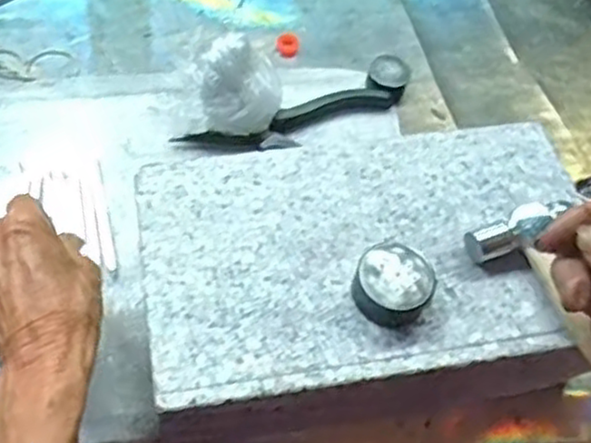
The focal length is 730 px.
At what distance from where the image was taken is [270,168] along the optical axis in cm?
41.0

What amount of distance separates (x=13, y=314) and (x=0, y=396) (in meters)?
0.039

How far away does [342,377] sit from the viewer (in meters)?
0.350

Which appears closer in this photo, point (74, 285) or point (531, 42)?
point (74, 285)

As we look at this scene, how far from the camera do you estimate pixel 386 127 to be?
1.722 ft

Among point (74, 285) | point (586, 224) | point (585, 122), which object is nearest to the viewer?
point (586, 224)

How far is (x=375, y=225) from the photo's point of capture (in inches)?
15.60

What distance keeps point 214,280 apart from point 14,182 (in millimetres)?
190

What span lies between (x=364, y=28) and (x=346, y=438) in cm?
33.0

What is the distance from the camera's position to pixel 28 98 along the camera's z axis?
520mm

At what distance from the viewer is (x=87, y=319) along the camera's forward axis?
35.0 cm

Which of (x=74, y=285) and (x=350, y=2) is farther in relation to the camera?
(x=350, y=2)

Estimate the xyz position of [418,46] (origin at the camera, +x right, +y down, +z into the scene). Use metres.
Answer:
(0.097, -0.139, 0.582)

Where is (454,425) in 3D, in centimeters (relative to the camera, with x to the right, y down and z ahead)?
(9.3, 11.9, 42.7)

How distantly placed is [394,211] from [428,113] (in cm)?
17.1

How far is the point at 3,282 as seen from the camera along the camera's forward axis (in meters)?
0.349

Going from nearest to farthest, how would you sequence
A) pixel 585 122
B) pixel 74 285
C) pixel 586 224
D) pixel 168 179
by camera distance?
pixel 586 224
pixel 74 285
pixel 168 179
pixel 585 122

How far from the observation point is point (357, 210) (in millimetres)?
401

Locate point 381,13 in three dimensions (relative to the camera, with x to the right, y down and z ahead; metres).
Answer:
(0.071, -0.172, 0.601)

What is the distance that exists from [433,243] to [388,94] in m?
0.179

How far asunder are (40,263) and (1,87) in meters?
0.229

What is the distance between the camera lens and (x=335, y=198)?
0.404 meters

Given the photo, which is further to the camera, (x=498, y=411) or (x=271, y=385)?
(x=498, y=411)
